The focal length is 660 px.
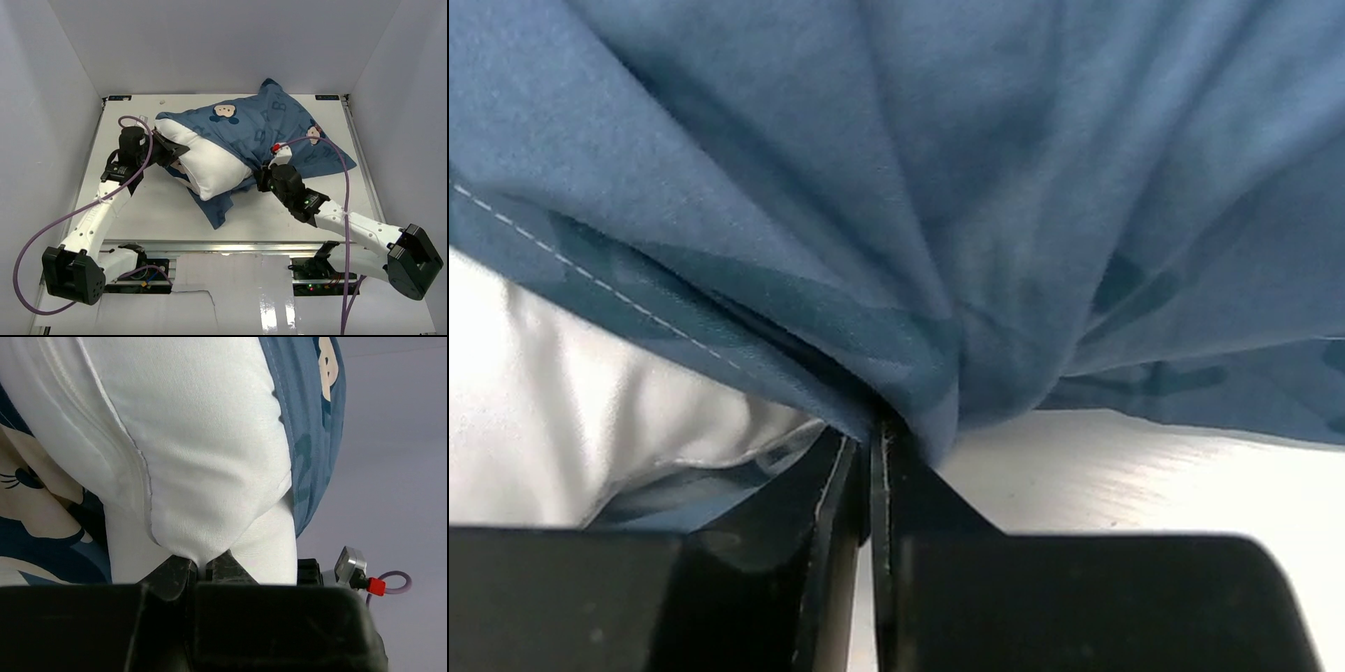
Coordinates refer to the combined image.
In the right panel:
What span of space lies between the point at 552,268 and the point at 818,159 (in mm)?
45

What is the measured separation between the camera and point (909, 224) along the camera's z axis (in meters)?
0.115

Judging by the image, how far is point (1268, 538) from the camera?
237mm

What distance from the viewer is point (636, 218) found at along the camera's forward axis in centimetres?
9.5

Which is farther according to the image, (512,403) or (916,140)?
(512,403)

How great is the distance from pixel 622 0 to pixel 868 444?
7.8cm

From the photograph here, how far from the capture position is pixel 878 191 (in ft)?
0.358

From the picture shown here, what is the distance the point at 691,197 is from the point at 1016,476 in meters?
0.204

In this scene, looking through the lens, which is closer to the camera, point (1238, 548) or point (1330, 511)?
point (1238, 548)

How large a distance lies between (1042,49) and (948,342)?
2.09 inches

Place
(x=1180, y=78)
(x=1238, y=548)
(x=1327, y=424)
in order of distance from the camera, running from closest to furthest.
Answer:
(x=1238, y=548) < (x=1180, y=78) < (x=1327, y=424)

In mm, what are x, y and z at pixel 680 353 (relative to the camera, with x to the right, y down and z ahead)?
(-36, 3, 109)

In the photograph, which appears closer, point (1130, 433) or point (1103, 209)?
point (1103, 209)

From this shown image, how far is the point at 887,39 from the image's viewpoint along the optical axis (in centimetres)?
10.1

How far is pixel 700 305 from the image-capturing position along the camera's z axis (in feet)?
0.354

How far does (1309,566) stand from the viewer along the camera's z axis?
231mm

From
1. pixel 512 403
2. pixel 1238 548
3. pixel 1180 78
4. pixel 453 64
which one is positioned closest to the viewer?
pixel 1238 548

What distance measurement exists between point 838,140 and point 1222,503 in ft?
0.703

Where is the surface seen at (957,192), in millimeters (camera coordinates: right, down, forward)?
(11, -26, 119)

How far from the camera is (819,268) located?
0.348 feet

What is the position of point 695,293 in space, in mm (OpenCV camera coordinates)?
(-33, -7, 109)

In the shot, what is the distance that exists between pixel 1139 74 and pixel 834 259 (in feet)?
0.193

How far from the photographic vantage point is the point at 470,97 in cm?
8.8
